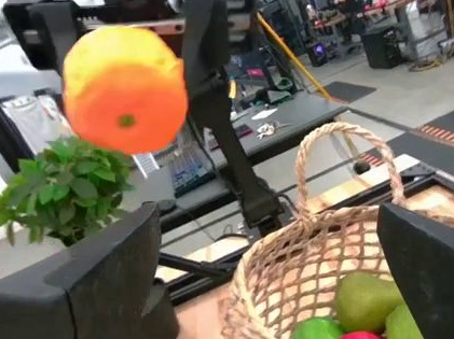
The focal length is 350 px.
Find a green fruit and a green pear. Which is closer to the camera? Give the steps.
Green fruit: pixel (317, 330), depth ≈ 42.8 cm
Green pear: pixel (397, 320), depth ≈ 35.4 cm
Comparison: 35.4 < 42.8
Closer to the camera: green pear
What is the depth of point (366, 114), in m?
3.606
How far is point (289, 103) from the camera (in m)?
1.330
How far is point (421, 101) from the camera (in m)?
3.354
